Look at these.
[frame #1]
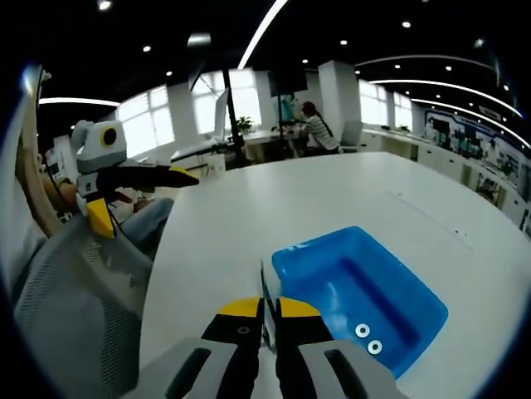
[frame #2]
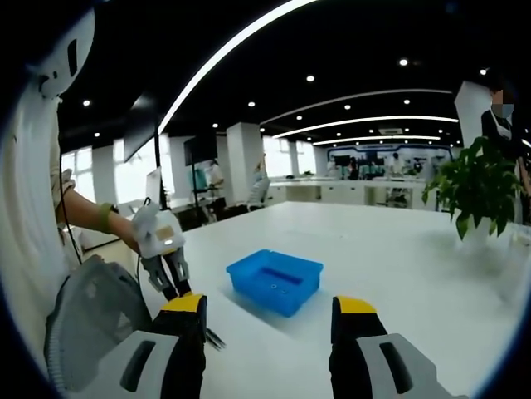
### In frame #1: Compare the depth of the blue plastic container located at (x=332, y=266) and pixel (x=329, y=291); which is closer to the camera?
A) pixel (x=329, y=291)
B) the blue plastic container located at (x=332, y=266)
A)

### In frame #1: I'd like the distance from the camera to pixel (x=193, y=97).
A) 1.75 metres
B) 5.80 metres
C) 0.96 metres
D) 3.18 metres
D)

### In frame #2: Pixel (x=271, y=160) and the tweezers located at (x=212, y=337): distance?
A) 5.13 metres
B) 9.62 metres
A)

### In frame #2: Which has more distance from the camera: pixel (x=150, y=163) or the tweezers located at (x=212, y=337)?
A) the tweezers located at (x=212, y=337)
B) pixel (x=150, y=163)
B)

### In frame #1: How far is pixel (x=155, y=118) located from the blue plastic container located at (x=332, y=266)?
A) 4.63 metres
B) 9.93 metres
A)

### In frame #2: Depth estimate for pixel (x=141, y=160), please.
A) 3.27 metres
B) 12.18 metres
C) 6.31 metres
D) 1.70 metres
A)

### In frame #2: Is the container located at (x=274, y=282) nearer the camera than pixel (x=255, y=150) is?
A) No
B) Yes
B)

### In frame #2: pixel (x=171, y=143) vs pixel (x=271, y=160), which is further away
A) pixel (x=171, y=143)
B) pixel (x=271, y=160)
B)

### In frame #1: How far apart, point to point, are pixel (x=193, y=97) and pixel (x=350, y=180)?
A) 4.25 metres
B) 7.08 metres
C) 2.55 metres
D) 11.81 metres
A)

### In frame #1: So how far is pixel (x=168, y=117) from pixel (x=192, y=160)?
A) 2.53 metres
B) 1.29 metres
B)

